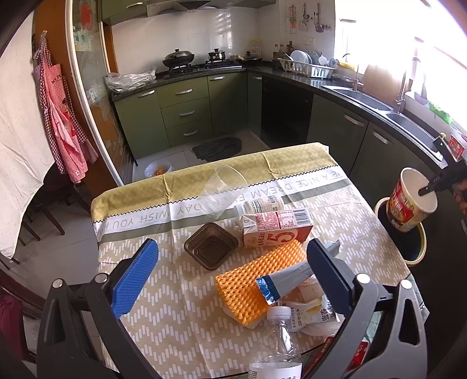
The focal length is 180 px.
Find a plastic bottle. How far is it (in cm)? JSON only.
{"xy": [271, 203], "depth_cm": 30.2}
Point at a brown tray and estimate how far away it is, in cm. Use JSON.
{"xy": [211, 244], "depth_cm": 30.3}
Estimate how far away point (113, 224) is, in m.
0.34
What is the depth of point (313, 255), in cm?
9.7
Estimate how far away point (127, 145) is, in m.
1.57
